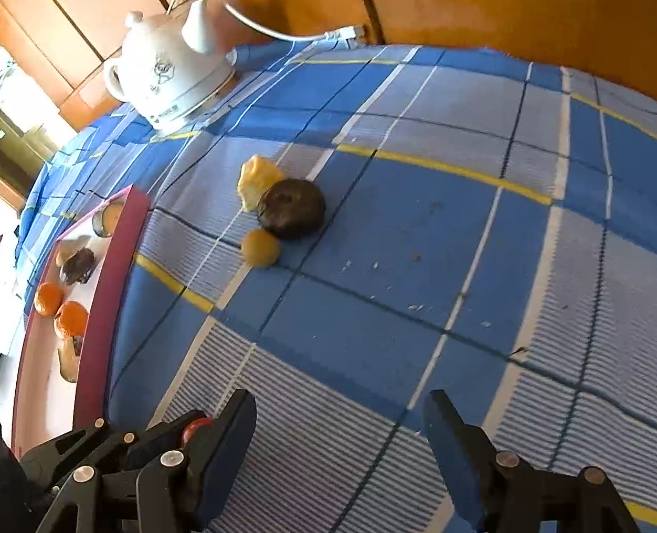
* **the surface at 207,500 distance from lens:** 6.0 cm
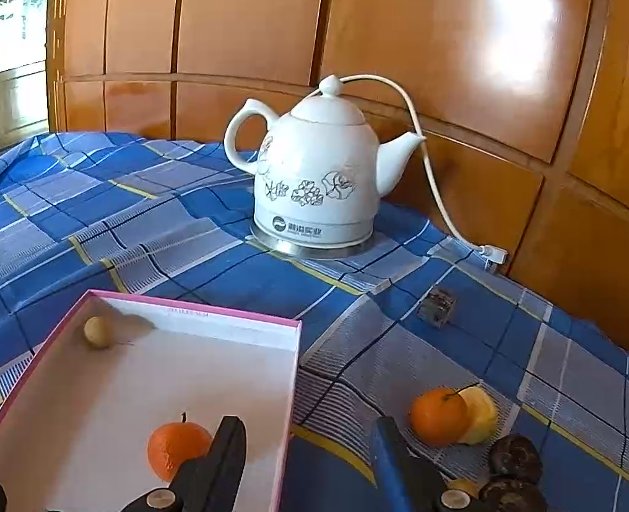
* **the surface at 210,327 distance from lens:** 28.8 cm
